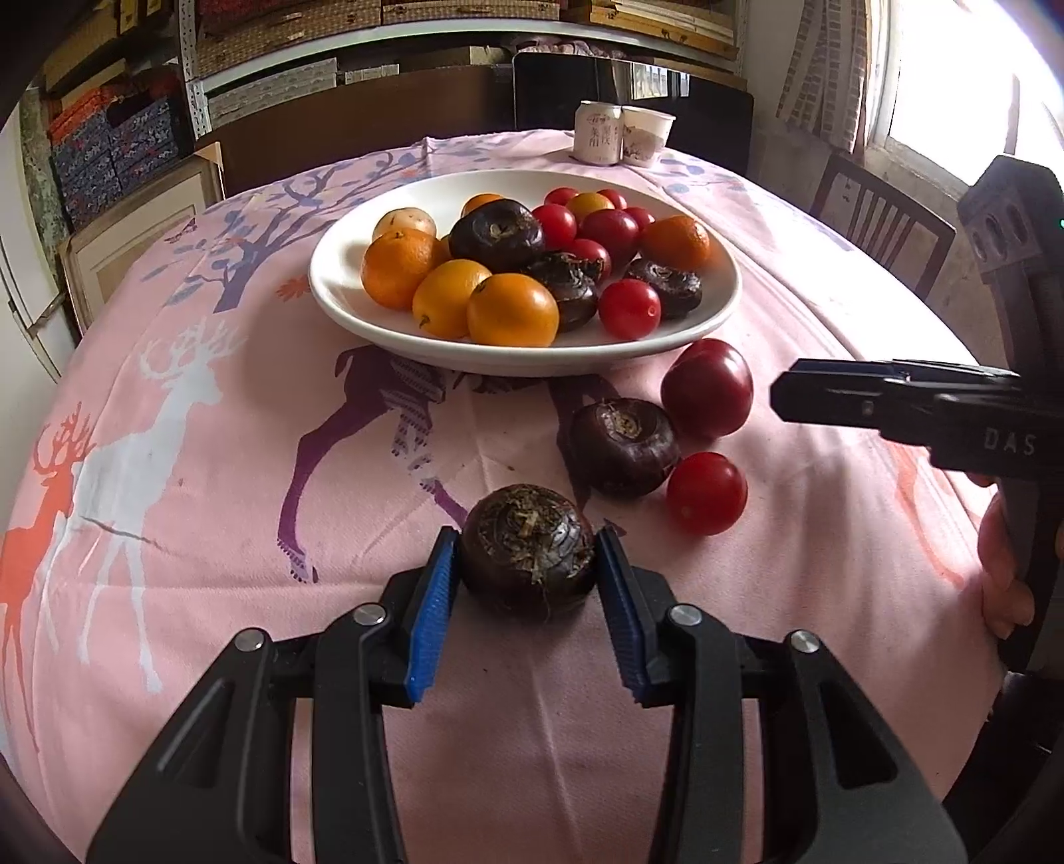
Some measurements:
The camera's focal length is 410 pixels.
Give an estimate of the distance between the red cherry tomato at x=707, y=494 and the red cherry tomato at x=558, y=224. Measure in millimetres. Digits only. 162
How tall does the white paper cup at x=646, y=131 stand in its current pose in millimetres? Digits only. 76
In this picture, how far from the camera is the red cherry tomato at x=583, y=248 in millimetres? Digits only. 203
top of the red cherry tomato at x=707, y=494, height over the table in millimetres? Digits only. 24
